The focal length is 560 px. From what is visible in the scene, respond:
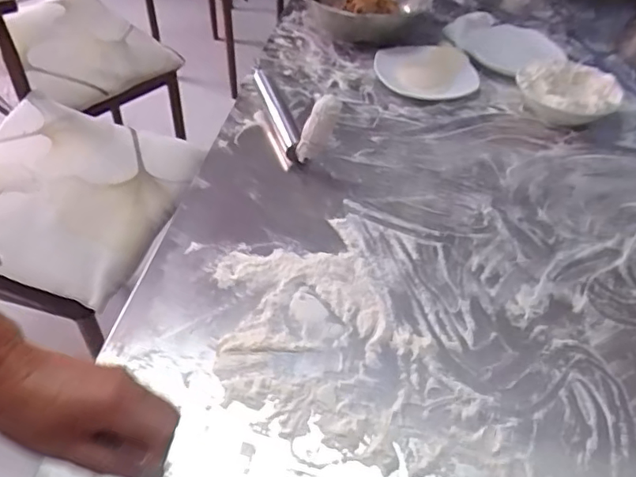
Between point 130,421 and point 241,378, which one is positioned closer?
point 130,421

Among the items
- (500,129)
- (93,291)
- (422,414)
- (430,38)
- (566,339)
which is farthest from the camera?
(430,38)

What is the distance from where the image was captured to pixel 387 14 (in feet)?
3.434

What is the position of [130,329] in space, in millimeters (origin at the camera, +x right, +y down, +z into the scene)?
(-205, 100, 623)

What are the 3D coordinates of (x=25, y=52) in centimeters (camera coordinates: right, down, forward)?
(-57.0, -36.4, 111.9)

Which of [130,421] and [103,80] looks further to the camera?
[103,80]

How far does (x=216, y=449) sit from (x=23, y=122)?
742 mm

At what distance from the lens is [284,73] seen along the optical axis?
0.982 metres

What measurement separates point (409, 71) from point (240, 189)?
1.437 feet

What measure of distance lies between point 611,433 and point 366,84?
2.220ft

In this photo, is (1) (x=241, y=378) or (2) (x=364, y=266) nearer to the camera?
(1) (x=241, y=378)

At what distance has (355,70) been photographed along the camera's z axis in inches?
39.65

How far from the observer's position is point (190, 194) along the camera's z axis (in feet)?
2.542

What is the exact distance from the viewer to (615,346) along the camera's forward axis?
2.029 ft

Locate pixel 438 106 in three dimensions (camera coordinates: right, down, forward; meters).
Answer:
(0.205, -0.226, 0.939)

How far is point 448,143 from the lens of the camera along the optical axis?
2.860 feet

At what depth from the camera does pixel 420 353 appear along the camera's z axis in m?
0.606

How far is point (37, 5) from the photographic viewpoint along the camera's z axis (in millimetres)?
1217

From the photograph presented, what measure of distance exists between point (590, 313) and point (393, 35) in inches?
26.30

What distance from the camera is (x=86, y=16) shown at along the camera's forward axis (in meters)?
1.324

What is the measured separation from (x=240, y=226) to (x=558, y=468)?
0.460m

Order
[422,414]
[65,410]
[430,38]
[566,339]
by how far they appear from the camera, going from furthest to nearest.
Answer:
[430,38], [566,339], [422,414], [65,410]

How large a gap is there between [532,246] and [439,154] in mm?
209
